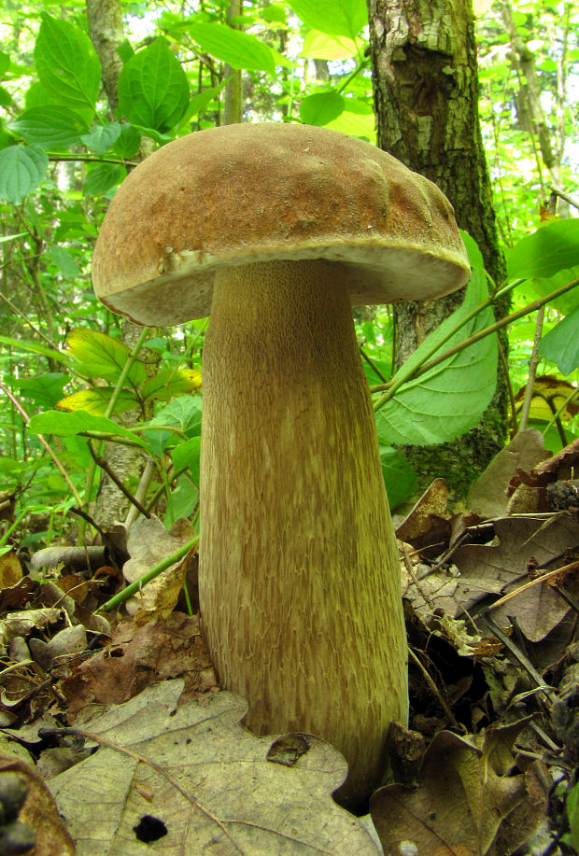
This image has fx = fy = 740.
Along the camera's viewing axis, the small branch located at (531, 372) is 30 centimeters out.
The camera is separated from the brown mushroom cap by 16 centimeters.
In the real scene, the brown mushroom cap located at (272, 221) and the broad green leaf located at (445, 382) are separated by 12 centimeters, point to point.
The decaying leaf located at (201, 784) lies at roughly 15 centimeters from the camera.
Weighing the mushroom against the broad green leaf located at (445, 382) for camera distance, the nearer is the mushroom.
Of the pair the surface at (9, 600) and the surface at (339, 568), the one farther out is the surface at (9, 600).
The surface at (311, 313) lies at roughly 20 centimeters from the camera.
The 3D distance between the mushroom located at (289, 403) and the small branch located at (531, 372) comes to 15 centimeters.
